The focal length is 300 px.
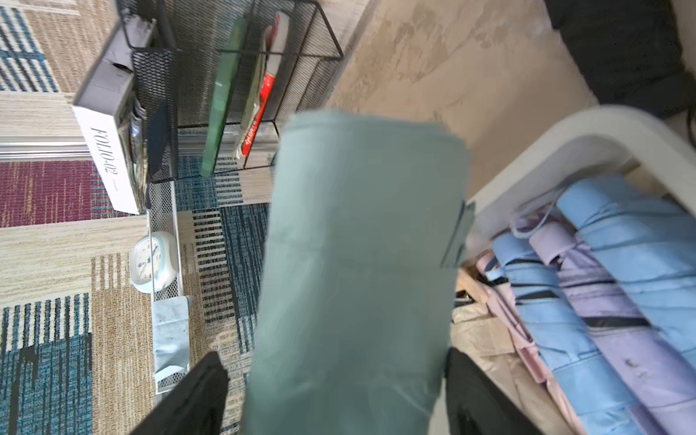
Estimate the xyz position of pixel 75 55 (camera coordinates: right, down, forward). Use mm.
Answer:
(-449, -249, 460)

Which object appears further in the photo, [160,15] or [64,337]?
[64,337]

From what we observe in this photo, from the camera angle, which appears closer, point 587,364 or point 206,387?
point 206,387

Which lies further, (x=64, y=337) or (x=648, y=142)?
(x=64, y=337)

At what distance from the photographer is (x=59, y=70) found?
47.3 cm

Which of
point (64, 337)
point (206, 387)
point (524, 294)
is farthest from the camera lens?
point (64, 337)

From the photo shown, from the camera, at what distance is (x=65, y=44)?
43.7 centimetres

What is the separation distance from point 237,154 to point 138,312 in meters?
0.35

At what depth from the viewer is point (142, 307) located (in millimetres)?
600

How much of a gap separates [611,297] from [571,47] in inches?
7.77

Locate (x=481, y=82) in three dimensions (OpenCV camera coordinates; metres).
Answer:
(0.161, -0.154, 0.367)

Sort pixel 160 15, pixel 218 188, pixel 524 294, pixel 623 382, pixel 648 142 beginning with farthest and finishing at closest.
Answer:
pixel 218 188
pixel 160 15
pixel 524 294
pixel 623 382
pixel 648 142

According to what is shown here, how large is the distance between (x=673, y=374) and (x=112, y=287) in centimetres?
77.0

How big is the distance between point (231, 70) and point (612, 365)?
48.3 centimetres

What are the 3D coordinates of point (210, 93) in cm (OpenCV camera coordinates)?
(-29.8, -24.9, 62.1)

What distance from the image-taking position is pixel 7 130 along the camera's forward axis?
21.18 inches

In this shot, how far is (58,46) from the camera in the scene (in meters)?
0.44

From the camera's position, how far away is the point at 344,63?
2.038 feet

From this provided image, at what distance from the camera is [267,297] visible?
0.09 metres

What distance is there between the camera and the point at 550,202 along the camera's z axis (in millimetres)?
250

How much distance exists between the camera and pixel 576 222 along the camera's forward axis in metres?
0.21

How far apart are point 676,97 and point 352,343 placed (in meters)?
0.29

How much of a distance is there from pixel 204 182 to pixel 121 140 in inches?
14.84
